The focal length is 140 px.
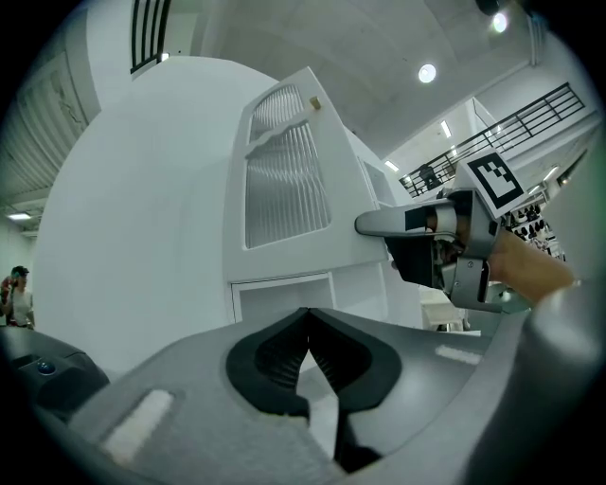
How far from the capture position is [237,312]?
0.902 ft

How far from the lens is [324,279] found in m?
0.437

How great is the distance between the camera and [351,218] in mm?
174

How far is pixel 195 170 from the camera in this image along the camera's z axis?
1.635 ft

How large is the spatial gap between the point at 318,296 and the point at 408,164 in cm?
592.0

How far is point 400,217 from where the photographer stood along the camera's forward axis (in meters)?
0.124

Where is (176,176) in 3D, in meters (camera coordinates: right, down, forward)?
(-0.530, -0.266, 0.447)

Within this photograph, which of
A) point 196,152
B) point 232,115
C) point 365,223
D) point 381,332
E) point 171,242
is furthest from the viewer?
point 232,115

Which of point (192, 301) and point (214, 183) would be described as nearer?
point (192, 301)

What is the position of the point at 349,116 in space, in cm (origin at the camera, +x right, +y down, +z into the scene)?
(144.4, -395.0, 356.5)

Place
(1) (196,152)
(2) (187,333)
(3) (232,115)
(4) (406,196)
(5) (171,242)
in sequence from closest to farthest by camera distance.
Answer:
(2) (187,333) → (5) (171,242) → (1) (196,152) → (3) (232,115) → (4) (406,196)

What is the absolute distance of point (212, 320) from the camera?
395 millimetres

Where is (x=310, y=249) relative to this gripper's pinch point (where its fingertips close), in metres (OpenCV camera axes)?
(0.000, -0.041, 0.079)

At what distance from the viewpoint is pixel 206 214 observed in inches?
19.06

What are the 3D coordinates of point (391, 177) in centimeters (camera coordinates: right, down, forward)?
(117.0, -84.6, 165.4)

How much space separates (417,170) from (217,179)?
520.7cm

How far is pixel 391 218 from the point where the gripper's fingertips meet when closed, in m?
0.111

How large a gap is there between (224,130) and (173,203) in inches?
20.19

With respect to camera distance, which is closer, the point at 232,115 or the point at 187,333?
the point at 187,333

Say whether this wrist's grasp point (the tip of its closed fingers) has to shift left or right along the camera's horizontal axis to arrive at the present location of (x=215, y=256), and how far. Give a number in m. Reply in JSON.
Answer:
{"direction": "left", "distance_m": 0.327}

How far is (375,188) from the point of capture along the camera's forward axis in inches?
37.80

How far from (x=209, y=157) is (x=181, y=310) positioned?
64.7 centimetres

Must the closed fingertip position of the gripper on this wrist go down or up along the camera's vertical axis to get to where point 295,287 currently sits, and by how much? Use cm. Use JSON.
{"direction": "down", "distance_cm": 14.9}

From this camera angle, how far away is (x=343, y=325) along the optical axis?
0.249ft

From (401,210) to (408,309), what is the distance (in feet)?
3.320

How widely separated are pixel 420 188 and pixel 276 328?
5074 mm
